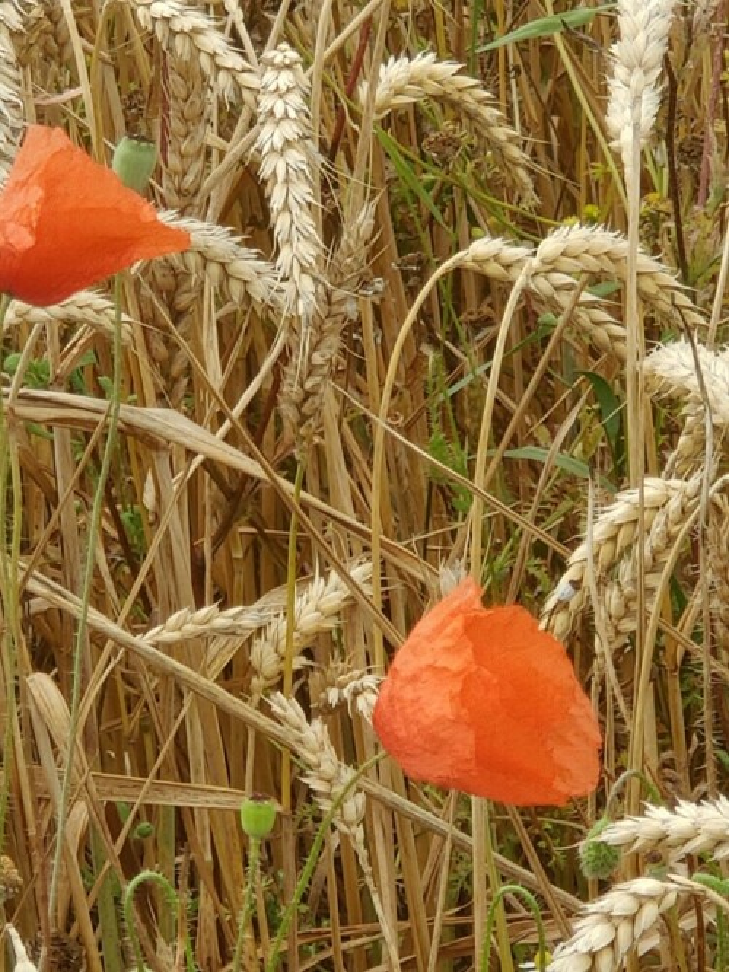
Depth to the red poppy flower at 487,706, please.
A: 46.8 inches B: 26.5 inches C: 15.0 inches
B
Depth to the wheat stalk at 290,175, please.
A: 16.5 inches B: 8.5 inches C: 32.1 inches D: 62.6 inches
C
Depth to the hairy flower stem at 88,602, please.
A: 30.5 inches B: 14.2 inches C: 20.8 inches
A
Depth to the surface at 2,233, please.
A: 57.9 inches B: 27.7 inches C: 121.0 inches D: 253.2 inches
B
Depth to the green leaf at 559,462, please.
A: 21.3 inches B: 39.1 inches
B
